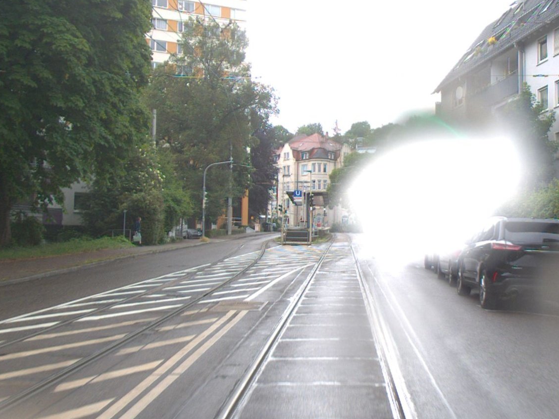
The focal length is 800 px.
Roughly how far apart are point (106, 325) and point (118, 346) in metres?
2.19

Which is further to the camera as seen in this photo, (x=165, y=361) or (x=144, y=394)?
(x=165, y=361)

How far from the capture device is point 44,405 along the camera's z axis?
7.17m

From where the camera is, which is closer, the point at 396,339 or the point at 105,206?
the point at 396,339

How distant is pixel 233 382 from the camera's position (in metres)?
7.88

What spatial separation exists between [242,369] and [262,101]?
66491 millimetres

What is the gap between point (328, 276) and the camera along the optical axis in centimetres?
2299

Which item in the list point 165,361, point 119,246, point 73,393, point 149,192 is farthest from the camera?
point 149,192

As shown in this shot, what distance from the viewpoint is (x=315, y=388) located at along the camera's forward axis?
7.52 meters

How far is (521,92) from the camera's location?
4642 cm

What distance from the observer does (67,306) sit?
50.9 feet

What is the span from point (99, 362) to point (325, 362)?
2.52 m

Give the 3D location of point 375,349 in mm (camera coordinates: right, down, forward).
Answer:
(1182, 1648, 9805)

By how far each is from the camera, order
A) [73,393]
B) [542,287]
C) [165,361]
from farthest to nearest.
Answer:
[542,287], [165,361], [73,393]

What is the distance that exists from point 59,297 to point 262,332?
7513mm

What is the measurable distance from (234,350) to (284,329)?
6.87 ft

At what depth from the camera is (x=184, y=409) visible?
6905mm

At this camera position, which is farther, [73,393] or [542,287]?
[542,287]

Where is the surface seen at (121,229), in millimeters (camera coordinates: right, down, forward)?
(-9799, 1211, 51064)

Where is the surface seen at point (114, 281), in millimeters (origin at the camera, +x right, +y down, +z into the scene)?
(-4373, 1832, 21864)

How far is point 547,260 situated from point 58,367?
8742 mm

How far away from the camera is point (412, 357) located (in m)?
9.16

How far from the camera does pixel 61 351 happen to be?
33.3 ft
